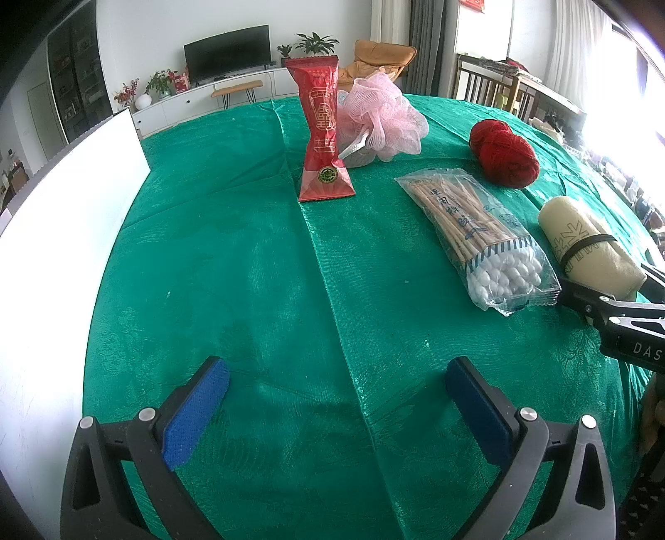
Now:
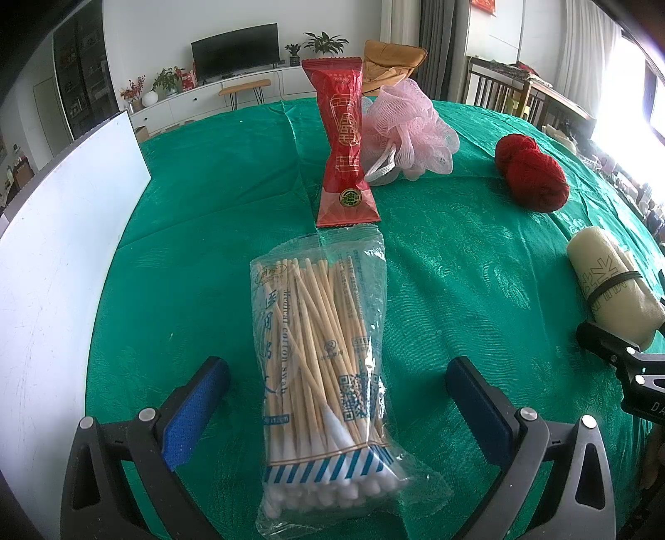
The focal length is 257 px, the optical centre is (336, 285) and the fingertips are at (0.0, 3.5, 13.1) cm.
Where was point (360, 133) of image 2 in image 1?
[336, 120]
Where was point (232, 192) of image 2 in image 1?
[228, 180]
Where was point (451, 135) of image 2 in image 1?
[420, 119]
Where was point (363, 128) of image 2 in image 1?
[339, 115]
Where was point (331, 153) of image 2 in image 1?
[310, 138]
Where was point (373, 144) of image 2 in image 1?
[349, 130]
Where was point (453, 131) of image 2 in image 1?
[423, 117]
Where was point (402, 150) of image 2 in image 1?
[374, 134]
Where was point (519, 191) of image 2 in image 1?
[490, 168]
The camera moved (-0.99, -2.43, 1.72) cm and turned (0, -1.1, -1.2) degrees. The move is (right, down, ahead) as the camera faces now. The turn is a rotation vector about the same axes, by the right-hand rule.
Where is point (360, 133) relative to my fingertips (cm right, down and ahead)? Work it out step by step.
Same point in image 1: (336, 120)
Lens distortion: too large to triangulate
Depth: about 14.5 cm
Right of the camera: about 1.6 cm
Down from the camera: about -9.9 cm
Offset = (right, down, depth) - fingertips = (1.6, -9.9, 14.5) - (0.0, 3.5, 13.1) = (1.6, -13.4, 1.4) cm
If I closed now, would that point be between the fingertips? no
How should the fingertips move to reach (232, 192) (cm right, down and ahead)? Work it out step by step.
Same point in image 1: (228, 180)
Lens distortion: too large to triangulate
Depth: about 19.2 cm
Right of the camera: about -8.7 cm
Down from the camera: about -7.8 cm
Offset = (right, down, depth) - fingertips = (-8.7, -7.8, 19.2) - (0.0, 3.5, 13.1) = (-8.7, -11.3, 6.1) cm
If I closed now, would that point be between the fingertips? no
